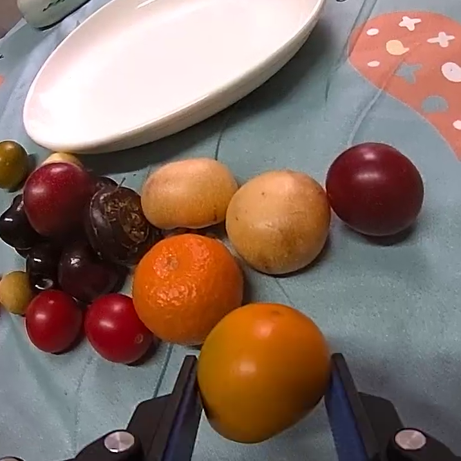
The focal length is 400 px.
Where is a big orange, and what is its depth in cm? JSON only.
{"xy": [263, 369], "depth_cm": 9.8}
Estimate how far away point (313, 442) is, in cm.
14.0
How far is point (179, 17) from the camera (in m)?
0.305
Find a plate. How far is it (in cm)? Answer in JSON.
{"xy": [183, 44], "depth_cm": 27.8}
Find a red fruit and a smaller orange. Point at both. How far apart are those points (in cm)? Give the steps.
Red fruit: at (373, 187), depth ≈ 14.6 cm
Smaller orange: at (187, 282), depth ≈ 14.6 cm
Gap in the image plane ≈ 8.0 cm
Depth gap = 14.6 - 14.6 = 0.0 cm
Straight-line distance = √(gap in the image plane² + depth gap²) = √(8.0² + 0.0²) = 8.0 cm
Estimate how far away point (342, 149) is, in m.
0.196
